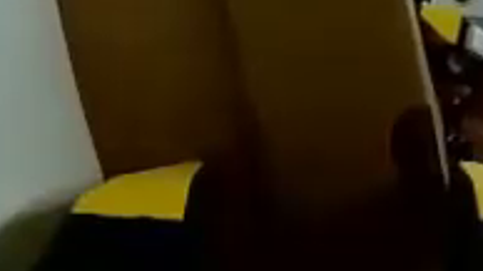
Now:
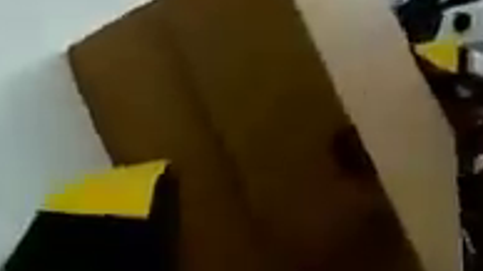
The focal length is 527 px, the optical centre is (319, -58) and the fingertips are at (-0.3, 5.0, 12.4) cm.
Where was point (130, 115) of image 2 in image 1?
[115, 13]
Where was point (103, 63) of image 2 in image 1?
out of view
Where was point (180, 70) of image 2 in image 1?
out of view
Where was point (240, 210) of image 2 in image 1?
[250, 170]
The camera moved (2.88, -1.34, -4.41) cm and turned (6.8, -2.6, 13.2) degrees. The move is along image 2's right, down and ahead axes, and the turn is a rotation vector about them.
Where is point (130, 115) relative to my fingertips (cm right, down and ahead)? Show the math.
In image 1: (115, 13)
Lens distortion: too large to triangulate
Depth ≈ 17.1 cm
Right of the camera ≈ -6.7 cm
Down from the camera ≈ 6.2 cm
Offset = (right, down, depth) − fingertips = (-6.7, 6.2, 17.1) − (-0.3, 5.0, 12.4) = (-6.4, 1.2, 4.7) cm
Would closing now pinch that exact spot? no
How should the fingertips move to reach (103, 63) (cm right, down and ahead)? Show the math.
In image 1: out of view, so can't triangulate
Depth ≈ 17.5 cm
Right of the camera ≈ -7.8 cm
Down from the camera ≈ 4.4 cm
Offset = (right, down, depth) − fingertips = (-7.8, 4.4, 17.5) − (-0.3, 5.0, 12.4) = (-7.5, -0.6, 5.1) cm
Would closing now pinch that exact spot? no
